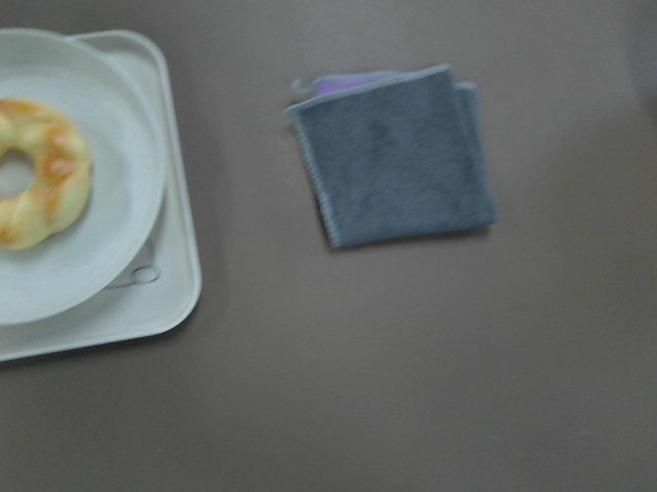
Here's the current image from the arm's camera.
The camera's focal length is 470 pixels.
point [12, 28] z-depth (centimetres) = 35
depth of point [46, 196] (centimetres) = 31
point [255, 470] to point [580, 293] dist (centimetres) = 27
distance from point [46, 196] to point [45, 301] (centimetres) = 7
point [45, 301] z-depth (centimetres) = 31
